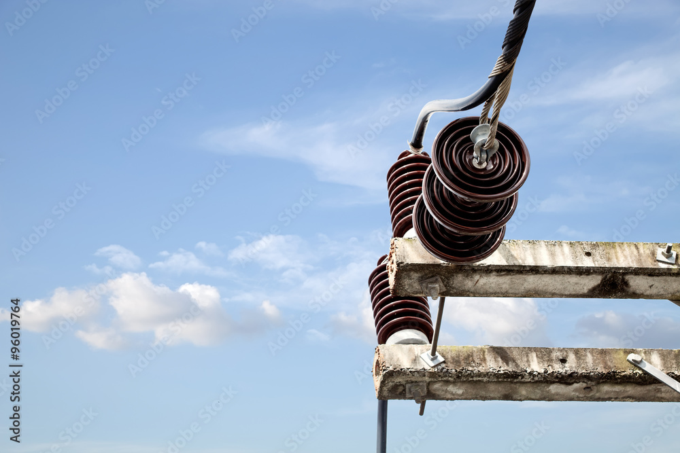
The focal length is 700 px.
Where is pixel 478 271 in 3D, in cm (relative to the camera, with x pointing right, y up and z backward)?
(123, -40, -626)

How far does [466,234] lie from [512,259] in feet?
2.29

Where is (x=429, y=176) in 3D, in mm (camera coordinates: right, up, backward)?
(765, 425, -6020)

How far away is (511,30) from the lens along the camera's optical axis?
4723 mm

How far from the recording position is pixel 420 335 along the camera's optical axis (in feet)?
22.0

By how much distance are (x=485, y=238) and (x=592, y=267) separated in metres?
1.08

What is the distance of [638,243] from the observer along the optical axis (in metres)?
6.69

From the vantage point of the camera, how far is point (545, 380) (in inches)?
259

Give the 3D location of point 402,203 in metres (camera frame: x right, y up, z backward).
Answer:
(0.62, 0.23, -7.05)

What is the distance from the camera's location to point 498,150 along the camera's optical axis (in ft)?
18.5

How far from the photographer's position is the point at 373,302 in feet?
23.5

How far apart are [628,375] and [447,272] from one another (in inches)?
82.7

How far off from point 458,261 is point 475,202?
0.58 metres

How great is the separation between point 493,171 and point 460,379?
2018 millimetres

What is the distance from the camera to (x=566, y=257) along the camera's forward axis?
6.49m

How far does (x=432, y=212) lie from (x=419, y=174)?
138 cm

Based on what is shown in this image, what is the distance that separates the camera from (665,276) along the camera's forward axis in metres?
6.61

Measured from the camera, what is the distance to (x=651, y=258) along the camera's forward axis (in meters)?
6.64
